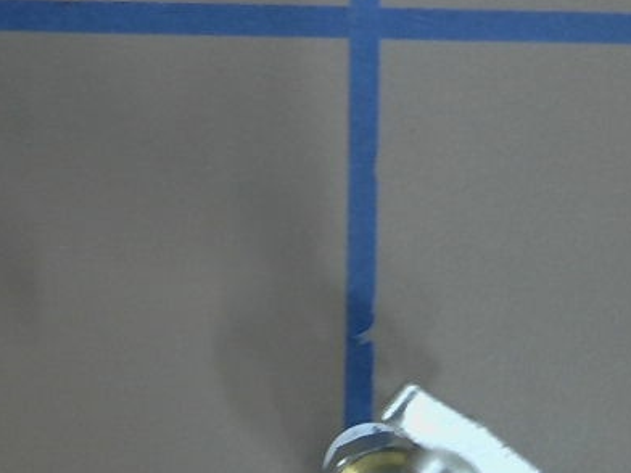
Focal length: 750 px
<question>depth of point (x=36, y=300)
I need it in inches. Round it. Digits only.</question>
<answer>10</answer>
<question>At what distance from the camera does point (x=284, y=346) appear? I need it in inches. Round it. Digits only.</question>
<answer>10</answer>
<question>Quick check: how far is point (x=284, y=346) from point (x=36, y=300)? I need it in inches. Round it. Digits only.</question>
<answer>3</answer>
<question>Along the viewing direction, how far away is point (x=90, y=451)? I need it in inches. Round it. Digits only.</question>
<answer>10</answer>
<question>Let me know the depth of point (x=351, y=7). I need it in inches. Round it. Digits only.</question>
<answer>9</answer>
